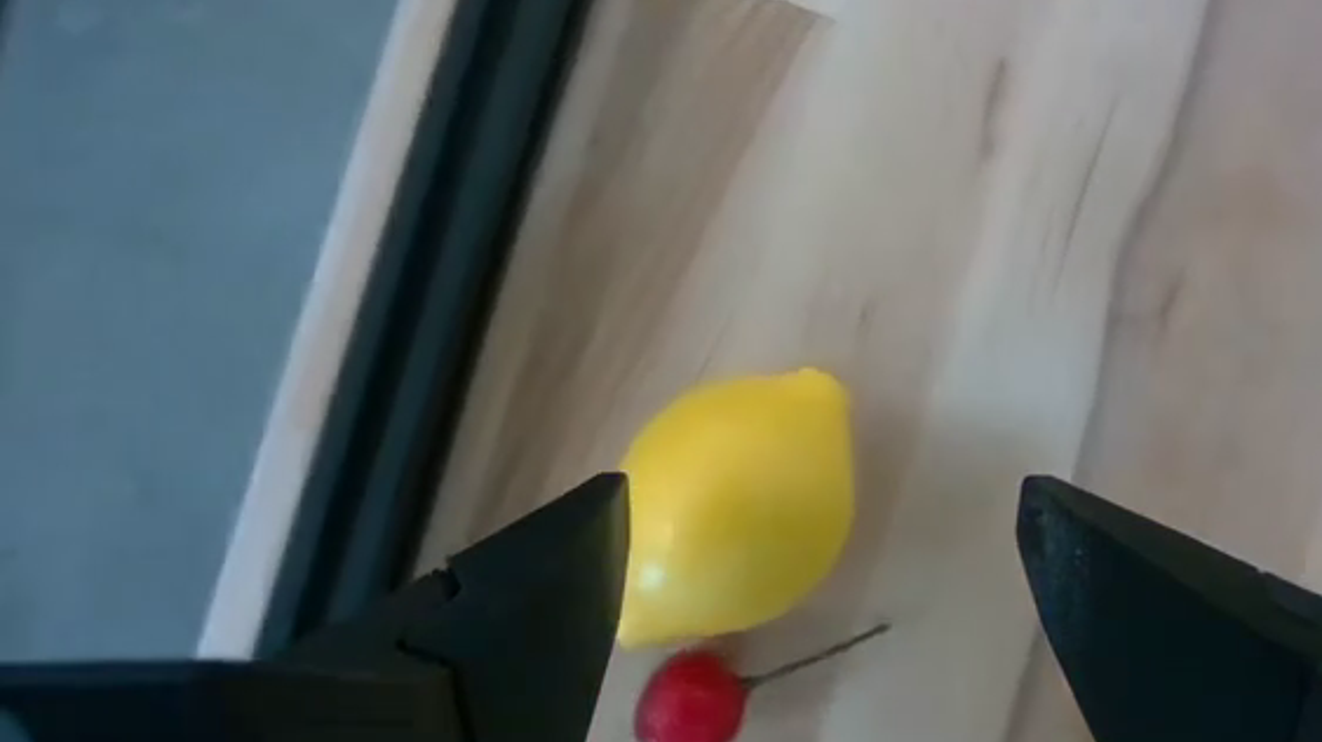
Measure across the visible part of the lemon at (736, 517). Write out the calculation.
Physical size ≈ 4.5 cm
Opposite edges: (736, 379), (736, 630)
Apparent size = 630 − 379 = 251 px
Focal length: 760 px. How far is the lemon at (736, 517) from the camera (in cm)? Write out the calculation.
Distance from the camera = focal length × physical size / apparent size = 760 × 4.5 / 251 = 13.6 cm
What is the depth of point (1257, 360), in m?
0.163
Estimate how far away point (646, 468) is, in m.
0.135
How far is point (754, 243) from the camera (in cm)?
16.7
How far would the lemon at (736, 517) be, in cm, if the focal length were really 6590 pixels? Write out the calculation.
Distance from the camera = focal length × physical size / apparent size = 6590 × 4.5 / 251 = 118.1 cm
